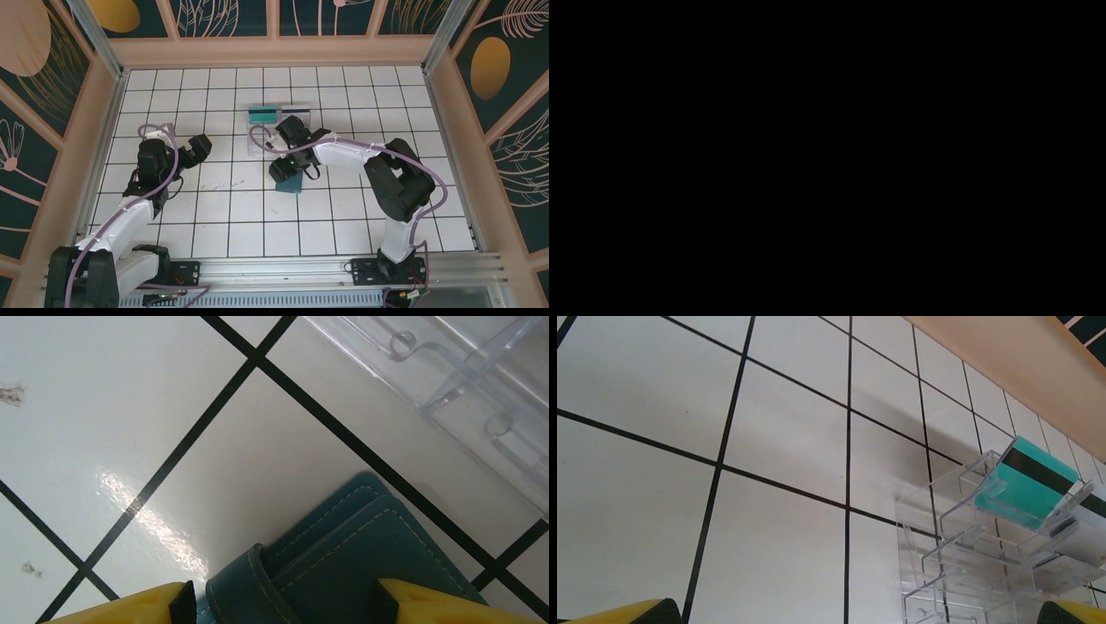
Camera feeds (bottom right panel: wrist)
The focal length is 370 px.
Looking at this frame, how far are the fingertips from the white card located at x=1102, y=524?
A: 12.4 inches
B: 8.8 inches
A: 12.4 inches
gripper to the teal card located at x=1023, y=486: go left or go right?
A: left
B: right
B: right
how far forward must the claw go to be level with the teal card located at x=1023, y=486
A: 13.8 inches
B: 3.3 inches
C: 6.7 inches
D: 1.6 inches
C: 6.7 inches
